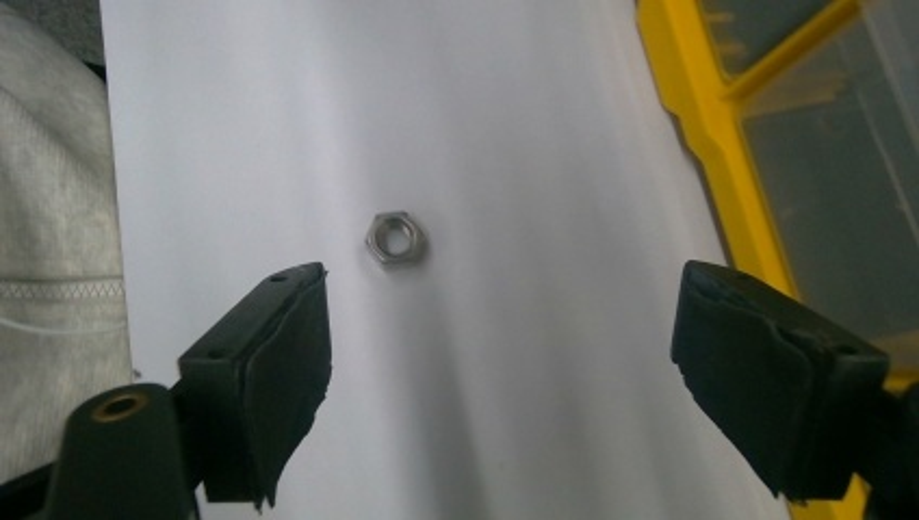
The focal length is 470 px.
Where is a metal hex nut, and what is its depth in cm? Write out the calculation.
Pixel: (397, 222)
Edge pixels: (367, 239), (425, 239)
Size in pixels = 425 − 367 = 58 px
Physical size ≈ 2.4 cm
Depth = focal length × physical size ÷ size in pixels = 470 × 2.4 ÷ 58 = 19.4 cm
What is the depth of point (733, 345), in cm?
7.8
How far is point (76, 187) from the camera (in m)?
0.21
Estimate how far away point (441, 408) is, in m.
0.18
